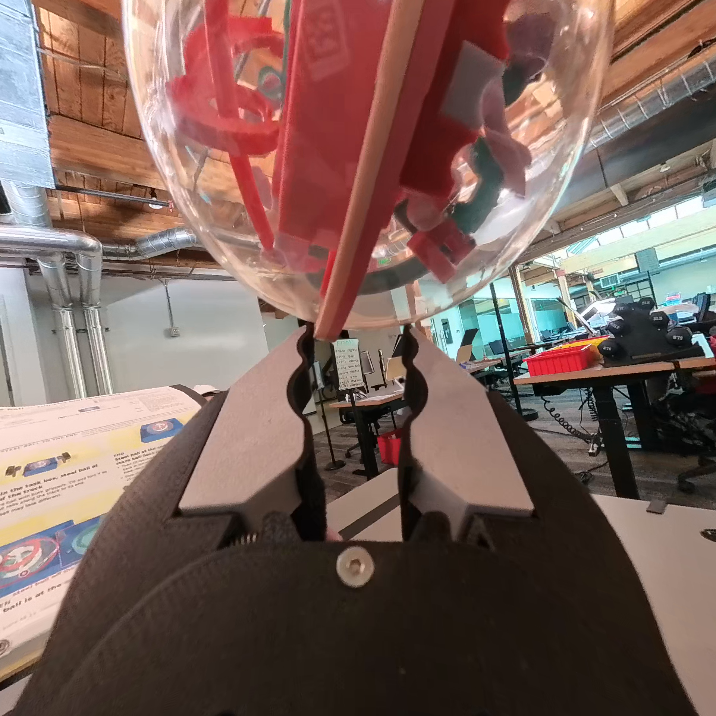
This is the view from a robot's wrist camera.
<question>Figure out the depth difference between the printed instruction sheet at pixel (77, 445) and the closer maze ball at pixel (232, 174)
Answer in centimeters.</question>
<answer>34</answer>
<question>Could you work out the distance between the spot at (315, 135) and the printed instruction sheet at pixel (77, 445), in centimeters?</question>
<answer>54</answer>
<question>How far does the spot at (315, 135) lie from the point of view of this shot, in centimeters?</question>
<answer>6</answer>
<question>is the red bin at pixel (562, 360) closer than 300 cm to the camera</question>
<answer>yes</answer>
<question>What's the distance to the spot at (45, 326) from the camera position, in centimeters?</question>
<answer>338</answer>
